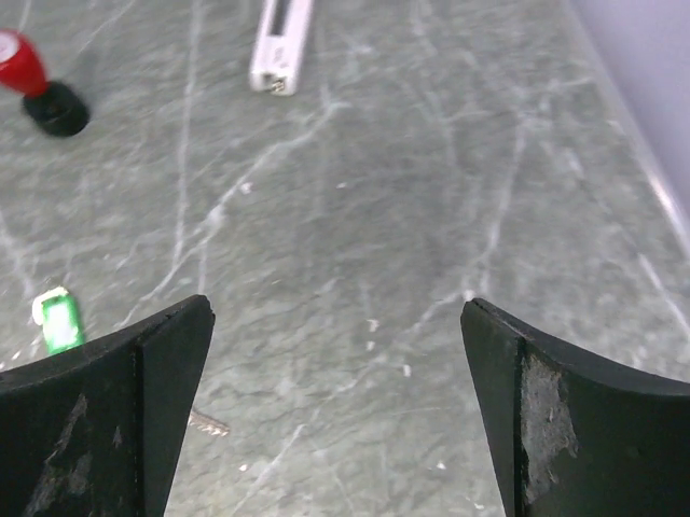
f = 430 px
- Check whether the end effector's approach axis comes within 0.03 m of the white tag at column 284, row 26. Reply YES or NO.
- NO
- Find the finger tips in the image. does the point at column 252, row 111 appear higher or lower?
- higher
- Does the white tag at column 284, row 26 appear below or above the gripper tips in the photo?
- above
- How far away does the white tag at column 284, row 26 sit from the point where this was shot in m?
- 0.355 m
